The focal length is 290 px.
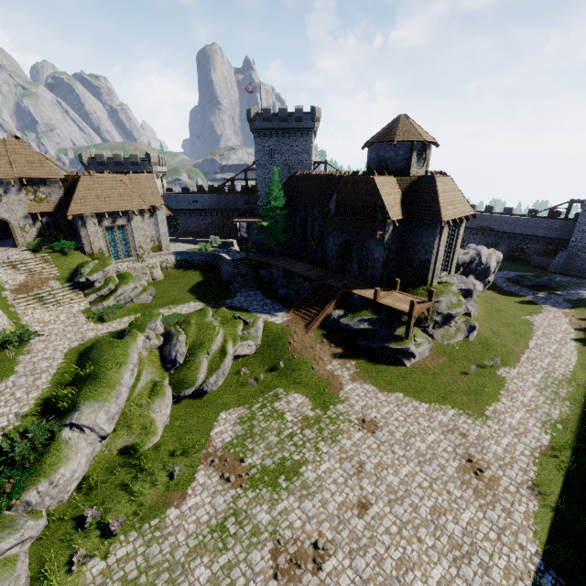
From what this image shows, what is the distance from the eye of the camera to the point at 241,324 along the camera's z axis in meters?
23.1

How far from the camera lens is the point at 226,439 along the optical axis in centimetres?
1598

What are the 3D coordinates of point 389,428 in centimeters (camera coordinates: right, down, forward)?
(547, 770, 1659)

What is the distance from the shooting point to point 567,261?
1666 inches

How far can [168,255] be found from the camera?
34.9 meters

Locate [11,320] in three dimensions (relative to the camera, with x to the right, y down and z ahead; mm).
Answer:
(-19774, 1961, 20578)

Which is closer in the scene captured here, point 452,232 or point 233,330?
point 233,330

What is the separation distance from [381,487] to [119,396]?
13608 mm

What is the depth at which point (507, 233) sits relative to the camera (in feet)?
162

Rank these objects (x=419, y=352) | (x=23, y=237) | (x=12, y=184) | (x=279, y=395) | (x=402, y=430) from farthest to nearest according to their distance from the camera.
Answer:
(x=23, y=237) → (x=12, y=184) → (x=419, y=352) → (x=279, y=395) → (x=402, y=430)

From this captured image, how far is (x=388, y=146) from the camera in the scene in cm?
2523

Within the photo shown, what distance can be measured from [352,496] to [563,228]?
173 ft

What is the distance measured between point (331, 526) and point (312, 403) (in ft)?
22.6

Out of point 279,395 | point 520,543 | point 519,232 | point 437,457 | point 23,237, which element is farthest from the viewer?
point 519,232

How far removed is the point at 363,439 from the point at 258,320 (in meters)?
11.8

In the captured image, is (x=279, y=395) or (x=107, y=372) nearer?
(x=107, y=372)

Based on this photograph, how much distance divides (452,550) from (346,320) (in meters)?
14.1

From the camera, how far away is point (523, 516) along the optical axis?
40.8ft

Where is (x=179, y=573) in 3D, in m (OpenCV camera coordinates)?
(-4.14, 10.20, 10.65)

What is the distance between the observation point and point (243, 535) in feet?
38.6

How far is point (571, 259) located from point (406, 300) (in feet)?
119

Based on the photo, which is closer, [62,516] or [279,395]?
[62,516]

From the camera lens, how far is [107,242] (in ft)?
96.1
